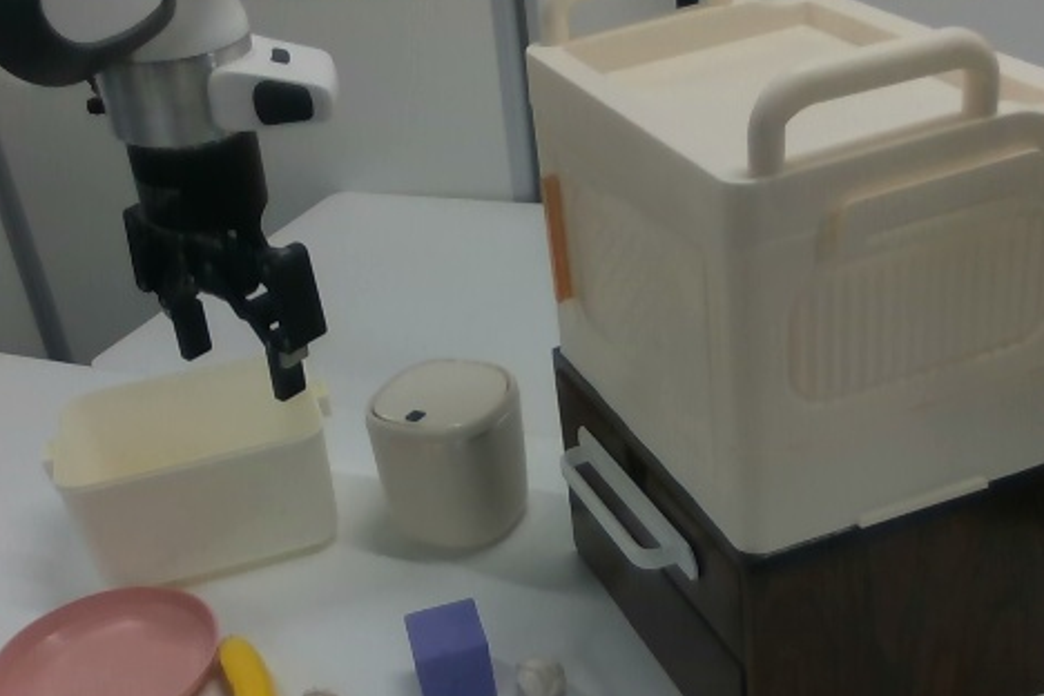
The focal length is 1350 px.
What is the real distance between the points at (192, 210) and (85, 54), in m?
0.132
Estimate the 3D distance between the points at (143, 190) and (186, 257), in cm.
5.4
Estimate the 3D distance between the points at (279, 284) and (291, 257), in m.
0.017
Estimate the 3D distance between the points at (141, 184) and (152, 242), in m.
0.078
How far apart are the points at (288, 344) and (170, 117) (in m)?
0.145
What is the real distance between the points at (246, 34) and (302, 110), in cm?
5.1
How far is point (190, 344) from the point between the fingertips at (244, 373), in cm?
4.6
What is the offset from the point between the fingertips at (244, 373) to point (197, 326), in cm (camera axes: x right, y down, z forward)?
-3.4, -3.2, 1.4
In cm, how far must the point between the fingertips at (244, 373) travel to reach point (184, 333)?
4.9
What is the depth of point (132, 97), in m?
0.732
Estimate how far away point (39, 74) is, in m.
0.652
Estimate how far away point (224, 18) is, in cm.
72.8
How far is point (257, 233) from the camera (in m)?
0.801
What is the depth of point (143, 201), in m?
0.788
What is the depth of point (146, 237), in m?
0.853
